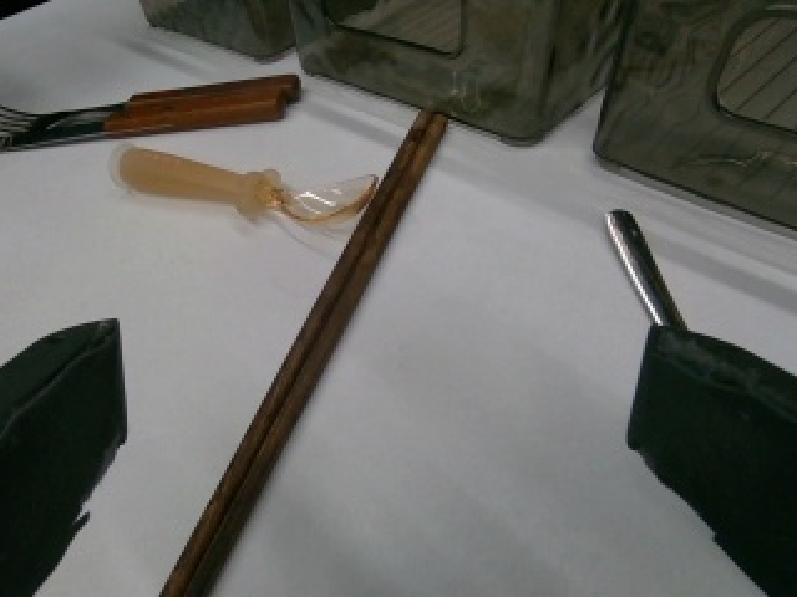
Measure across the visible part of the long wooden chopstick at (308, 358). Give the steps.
Real size: about 1.3 cm
Edges: (289, 349), (325, 367)
Size in pixels = sqrt((325 - 289)^2 + (367 - 349)^2) = 40 px
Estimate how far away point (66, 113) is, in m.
0.316
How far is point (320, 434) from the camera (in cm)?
15.1
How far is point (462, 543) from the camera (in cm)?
12.4
